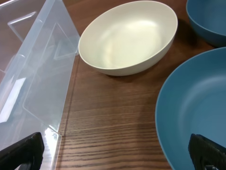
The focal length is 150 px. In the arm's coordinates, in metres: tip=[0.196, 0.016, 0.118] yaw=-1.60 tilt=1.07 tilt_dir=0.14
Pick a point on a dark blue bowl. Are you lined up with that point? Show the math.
Dark blue bowl: at (219, 104)
Where the gripper would land if lowered straight down: (149, 168)
Gap right in the image ≈ 0.107 m
Gap up in the image ≈ 0.077 m
Image right, in the arm's axes = (cos(yaw), sin(yaw)) = (cos(-1.60), sin(-1.60)) = (-0.029, -1.000)
Image up, in the arm's axes = (-sin(yaw), cos(yaw)) = (1.000, -0.029)
Move = gap right * image right + gap up * image up = 0.107 * (-0.029, -1.000) + 0.077 * (1.000, -0.029) = (0.074, -0.109) m
Target = tip + move = (0.196, 0.016) + (0.074, -0.109) = (0.270, -0.093) m
Distance to move = sqrt(0.074^2 + (-0.109)^2) = 0.132 m
Lined up (within 0.02 m)? 0.132 >= 0.02, so no
